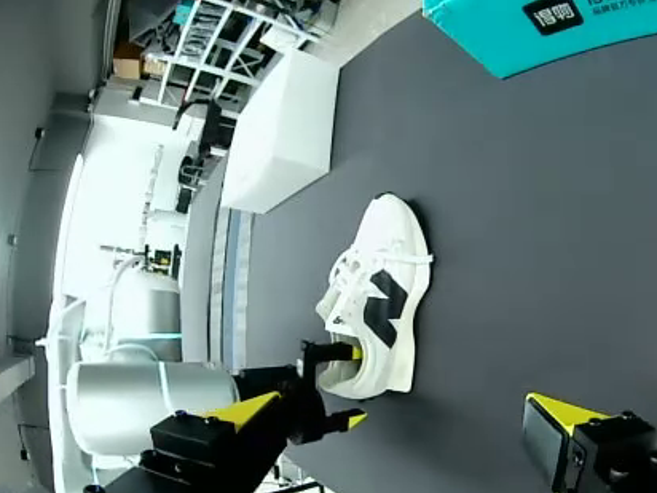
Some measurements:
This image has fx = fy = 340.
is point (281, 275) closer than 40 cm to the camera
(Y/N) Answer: N
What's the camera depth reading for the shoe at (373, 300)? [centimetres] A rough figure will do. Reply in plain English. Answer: 42 cm, roughly.
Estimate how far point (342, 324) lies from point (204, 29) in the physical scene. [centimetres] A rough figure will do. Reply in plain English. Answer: ~390 cm
